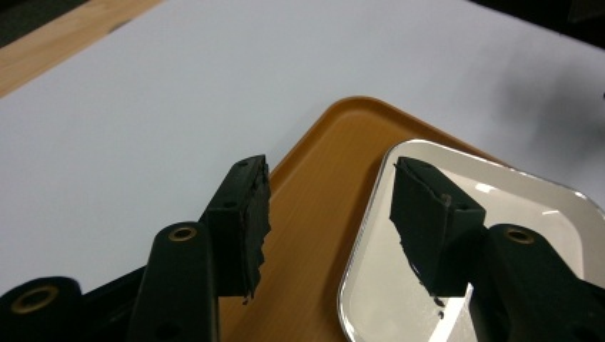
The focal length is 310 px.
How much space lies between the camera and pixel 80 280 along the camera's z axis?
0.621 feet

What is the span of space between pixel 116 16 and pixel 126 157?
21.1 cm

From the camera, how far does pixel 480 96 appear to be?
0.281 metres

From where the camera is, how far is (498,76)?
0.296 metres

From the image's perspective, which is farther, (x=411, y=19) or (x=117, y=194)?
(x=411, y=19)

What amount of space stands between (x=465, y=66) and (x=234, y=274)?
313 millimetres

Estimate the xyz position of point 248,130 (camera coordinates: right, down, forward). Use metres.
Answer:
(-0.044, -0.033, 0.252)

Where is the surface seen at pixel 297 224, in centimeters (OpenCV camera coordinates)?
(-0.3, 3.6, 21.0)

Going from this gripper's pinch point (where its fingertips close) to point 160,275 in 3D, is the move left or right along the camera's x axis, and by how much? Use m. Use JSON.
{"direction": "left", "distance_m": 0.037}

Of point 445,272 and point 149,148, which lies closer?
point 445,272

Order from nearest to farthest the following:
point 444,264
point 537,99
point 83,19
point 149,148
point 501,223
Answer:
point 444,264
point 501,223
point 149,148
point 537,99
point 83,19

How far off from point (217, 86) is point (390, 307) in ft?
0.731

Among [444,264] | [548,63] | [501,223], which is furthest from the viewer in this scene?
[548,63]

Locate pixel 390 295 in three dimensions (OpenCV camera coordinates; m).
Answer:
(0.053, 0.076, 0.188)

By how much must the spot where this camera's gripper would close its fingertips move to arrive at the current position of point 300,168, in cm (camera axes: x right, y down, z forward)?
(-1.2, -0.4, 12.0)

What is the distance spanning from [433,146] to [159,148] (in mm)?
208

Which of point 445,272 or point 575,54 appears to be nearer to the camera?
point 445,272

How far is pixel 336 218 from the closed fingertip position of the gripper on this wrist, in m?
0.107

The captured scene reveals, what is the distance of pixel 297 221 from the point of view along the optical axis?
0.210m

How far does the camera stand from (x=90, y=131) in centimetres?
24.6

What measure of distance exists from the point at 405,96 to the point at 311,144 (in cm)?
10.5

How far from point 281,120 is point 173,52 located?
135mm

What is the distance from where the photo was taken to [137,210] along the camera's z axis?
0.703 feet

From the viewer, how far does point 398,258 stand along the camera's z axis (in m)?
0.200

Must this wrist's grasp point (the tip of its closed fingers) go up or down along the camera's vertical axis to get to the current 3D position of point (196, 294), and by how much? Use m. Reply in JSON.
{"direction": "down", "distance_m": 0.020}

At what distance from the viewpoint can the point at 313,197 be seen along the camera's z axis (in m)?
0.220

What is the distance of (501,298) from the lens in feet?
0.210
